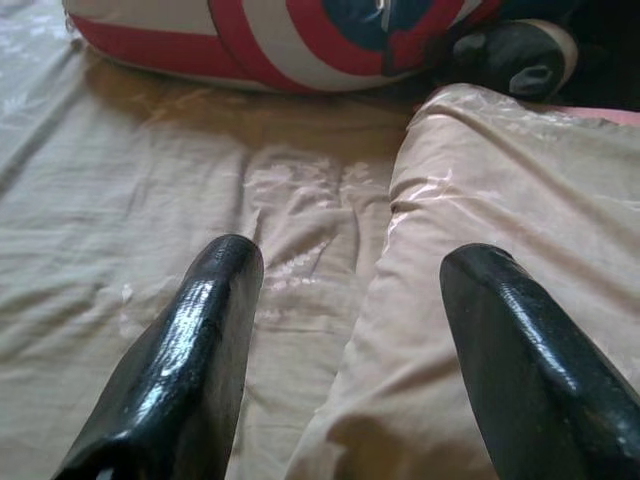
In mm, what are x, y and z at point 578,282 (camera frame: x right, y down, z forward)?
(227, 36, 361)

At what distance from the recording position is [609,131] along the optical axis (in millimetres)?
542

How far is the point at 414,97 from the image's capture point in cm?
68.8

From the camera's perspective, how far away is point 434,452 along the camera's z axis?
0.265 meters

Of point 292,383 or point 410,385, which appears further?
point 292,383

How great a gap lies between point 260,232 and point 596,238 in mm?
361

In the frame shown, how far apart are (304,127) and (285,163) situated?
0.294 feet

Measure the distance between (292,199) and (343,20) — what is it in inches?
10.50

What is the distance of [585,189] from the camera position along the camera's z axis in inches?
17.97

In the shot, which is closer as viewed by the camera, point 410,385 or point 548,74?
point 410,385

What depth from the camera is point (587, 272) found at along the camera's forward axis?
370 millimetres

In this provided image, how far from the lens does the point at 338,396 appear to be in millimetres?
321

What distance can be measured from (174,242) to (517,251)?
360 mm

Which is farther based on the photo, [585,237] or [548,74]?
[548,74]

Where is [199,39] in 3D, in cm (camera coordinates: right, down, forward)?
(-18.0, -28.9, 57.4)

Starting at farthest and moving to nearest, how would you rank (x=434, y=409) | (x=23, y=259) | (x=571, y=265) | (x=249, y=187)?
(x=249, y=187)
(x=23, y=259)
(x=571, y=265)
(x=434, y=409)

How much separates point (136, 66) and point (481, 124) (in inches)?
20.75

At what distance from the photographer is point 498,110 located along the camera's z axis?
0.557 meters

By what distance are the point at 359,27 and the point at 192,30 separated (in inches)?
9.31

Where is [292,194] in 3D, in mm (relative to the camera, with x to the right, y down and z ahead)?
(-44, -63, 544)

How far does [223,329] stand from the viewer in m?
0.068

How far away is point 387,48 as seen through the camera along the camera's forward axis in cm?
60.7

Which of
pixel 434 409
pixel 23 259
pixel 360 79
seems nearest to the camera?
pixel 434 409
